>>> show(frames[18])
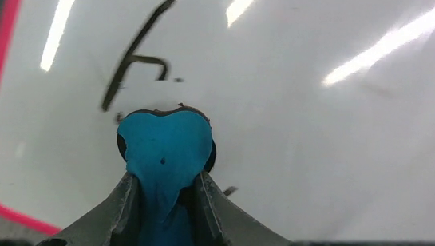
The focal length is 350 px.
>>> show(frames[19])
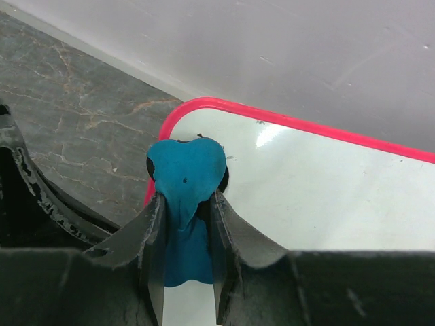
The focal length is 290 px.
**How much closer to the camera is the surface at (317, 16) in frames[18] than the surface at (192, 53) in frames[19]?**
27.6 cm.

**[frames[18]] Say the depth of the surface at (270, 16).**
Roughly 13.8 cm.

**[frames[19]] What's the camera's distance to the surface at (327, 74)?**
Roughly 37.2 cm.

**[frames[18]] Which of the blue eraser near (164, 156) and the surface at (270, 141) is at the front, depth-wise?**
The blue eraser near (164, 156).

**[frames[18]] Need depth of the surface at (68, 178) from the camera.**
Roughly 15.1 cm.

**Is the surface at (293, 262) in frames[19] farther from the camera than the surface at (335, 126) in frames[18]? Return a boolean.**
False

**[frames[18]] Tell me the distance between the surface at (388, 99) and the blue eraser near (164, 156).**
Roughly 9.1 cm.

